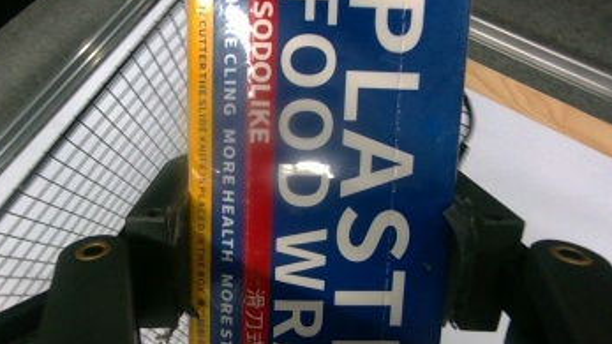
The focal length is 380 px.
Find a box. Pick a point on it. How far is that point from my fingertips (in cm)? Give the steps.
Where the fingertips would meet: at (295, 193), depth ≈ 11.2 cm
Box: at (327, 32), depth ≈ 6.7 cm
Ahead = object depth − fingertip depth = 6.7 − 11.2 = -4.5 cm
Right of the fingertips ≈ 0.2 cm
Down from the fingertips ≈ -3.2 cm
Total distance = √(ahead² + right² + down²) = √((-4.5)² + 0.2² + (-3.2)²) = 5.5 cm
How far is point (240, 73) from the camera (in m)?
0.07
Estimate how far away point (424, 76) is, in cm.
7.0
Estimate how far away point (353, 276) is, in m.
0.07
